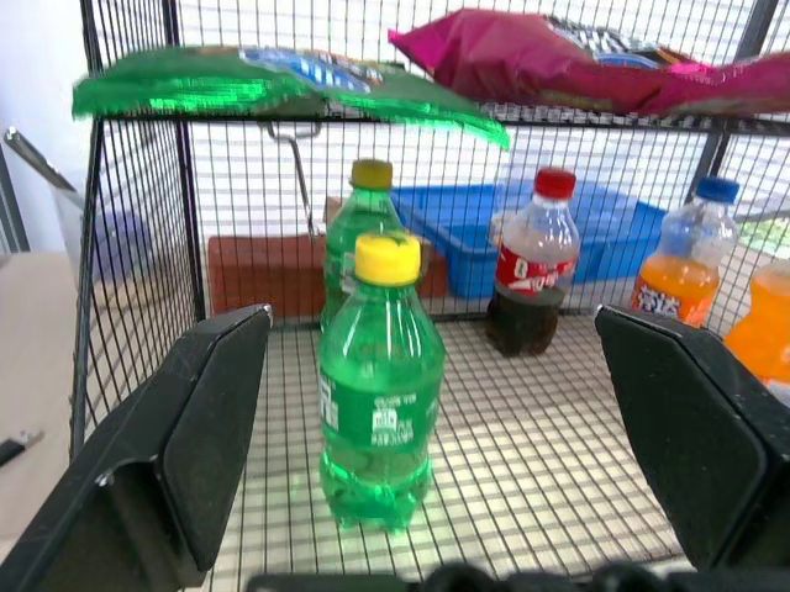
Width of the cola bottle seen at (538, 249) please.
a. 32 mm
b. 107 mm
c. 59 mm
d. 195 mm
c.
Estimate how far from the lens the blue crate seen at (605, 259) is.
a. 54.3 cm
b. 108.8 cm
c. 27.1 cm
a.
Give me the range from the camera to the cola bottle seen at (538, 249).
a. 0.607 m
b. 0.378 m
b.
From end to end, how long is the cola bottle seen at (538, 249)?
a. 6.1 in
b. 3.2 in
a.
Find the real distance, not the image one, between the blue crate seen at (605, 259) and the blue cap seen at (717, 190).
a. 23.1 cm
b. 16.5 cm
b.
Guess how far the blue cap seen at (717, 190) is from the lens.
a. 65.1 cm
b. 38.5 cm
b.
